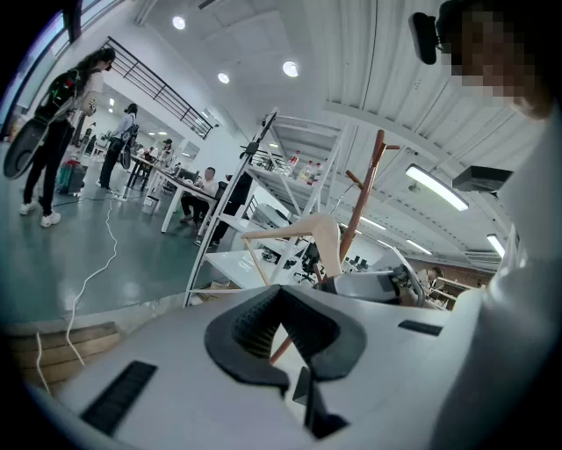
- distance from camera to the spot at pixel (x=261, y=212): 121.6 centimeters
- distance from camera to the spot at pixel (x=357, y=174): 256.7 centimeters
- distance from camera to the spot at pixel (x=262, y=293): 9.1 centimeters
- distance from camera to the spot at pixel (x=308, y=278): 269.0 centimeters
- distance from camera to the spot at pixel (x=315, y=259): 267.7 centimeters
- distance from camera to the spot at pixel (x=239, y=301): 7.8 centimeters
